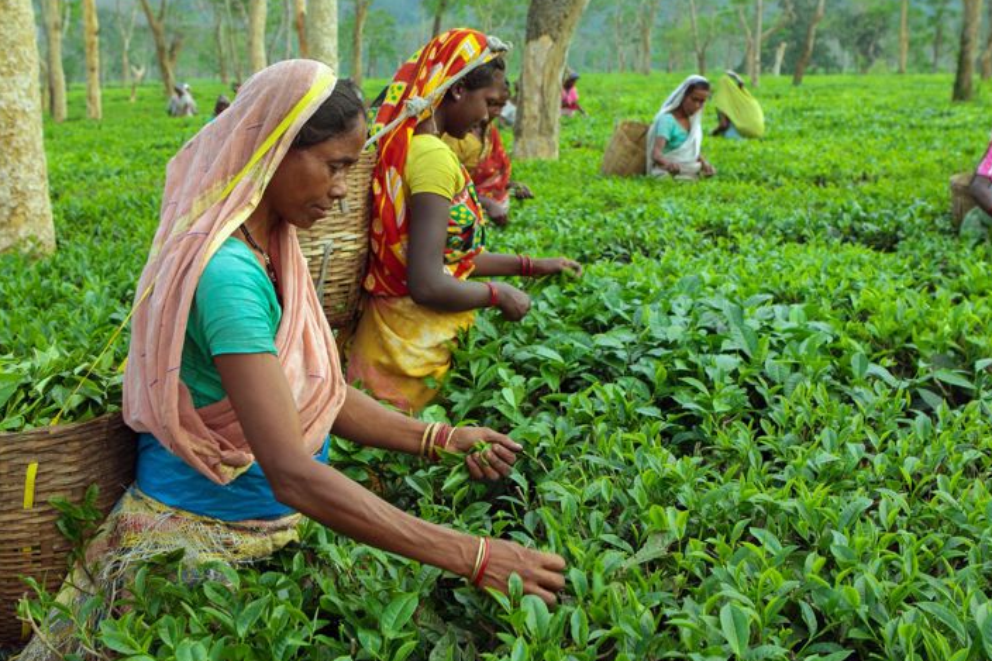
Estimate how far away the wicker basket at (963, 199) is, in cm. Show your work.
Edge pixels: (955, 174), (958, 226)
Actual size ~ 35.4 cm
Size in pixels = sqrt((958 - 955)**2 + (226 - 174)**2) = 52 px
Focal length ~ 850 px
Depth = focal length * actual size / size in pixels = 850 * 35.4 / 52 = 578.7 cm
